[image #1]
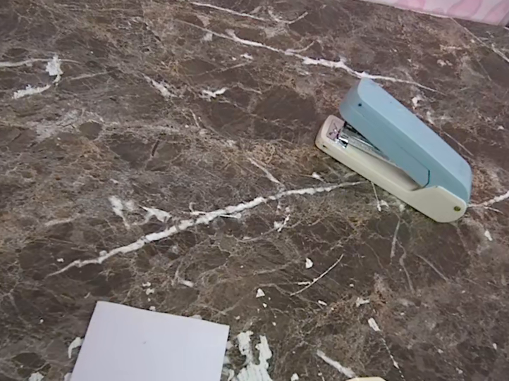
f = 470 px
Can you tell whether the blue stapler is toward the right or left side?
Right

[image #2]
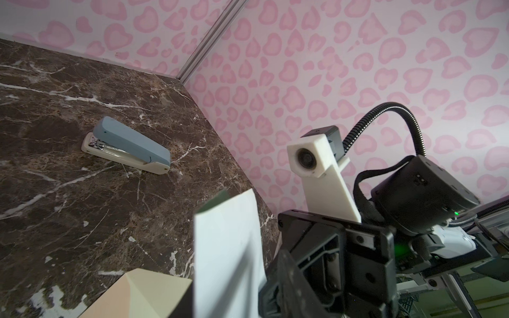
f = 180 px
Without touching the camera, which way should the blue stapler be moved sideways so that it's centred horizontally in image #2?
Right

